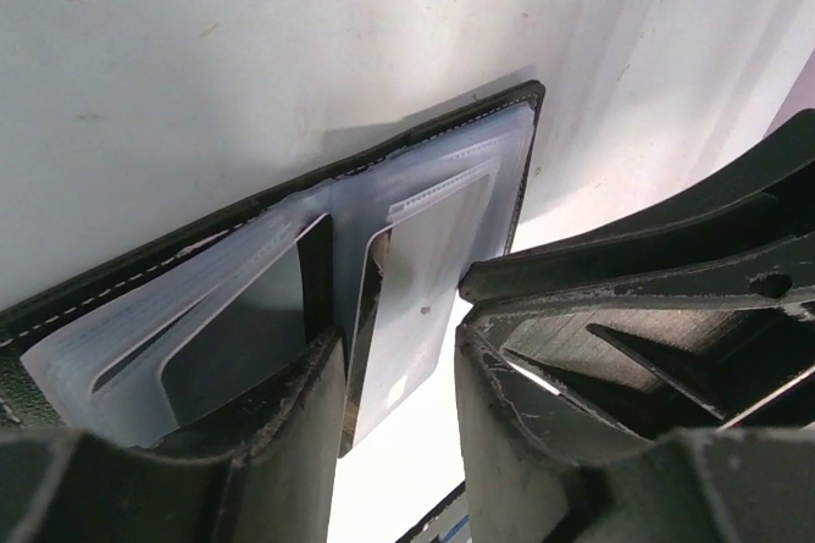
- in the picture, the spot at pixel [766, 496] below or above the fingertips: below
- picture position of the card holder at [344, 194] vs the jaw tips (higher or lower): higher
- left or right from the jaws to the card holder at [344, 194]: left
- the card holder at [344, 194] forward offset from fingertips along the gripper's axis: 10 millimeters
